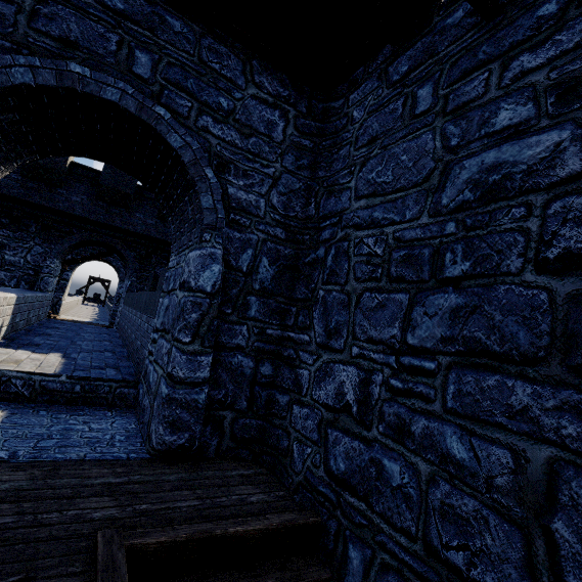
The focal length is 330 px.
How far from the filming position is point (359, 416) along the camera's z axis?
3.45m

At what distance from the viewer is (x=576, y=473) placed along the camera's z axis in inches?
77.7

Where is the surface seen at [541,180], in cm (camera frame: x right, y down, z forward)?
(185, -82, 247)

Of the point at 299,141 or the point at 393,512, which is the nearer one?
the point at 393,512

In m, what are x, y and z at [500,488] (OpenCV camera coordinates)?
(1.40, 1.32, 2.27)

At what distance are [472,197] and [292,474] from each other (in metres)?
3.72

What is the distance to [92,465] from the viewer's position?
141 inches

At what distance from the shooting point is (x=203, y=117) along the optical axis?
4.44 meters

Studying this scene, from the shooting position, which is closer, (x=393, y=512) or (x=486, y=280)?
(x=486, y=280)

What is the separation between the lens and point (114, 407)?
558 centimetres

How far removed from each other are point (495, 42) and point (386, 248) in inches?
83.0

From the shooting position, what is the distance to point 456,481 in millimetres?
2514

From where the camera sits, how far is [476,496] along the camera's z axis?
2382mm

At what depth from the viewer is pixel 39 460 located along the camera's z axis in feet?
11.5

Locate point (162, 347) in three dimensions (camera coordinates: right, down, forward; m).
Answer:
(-1.92, 0.83, 4.83)

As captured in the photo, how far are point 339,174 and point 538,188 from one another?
2763mm

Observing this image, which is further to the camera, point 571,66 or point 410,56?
point 410,56

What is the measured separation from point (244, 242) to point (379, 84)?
112 inches

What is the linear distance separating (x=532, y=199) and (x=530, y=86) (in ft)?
3.33

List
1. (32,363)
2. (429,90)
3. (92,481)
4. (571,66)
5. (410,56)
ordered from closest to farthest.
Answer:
(571,66) → (92,481) → (429,90) → (410,56) → (32,363)

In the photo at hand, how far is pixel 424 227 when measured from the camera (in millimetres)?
3274

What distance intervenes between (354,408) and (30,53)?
17.2ft

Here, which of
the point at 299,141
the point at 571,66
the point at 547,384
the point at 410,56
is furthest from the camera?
the point at 299,141
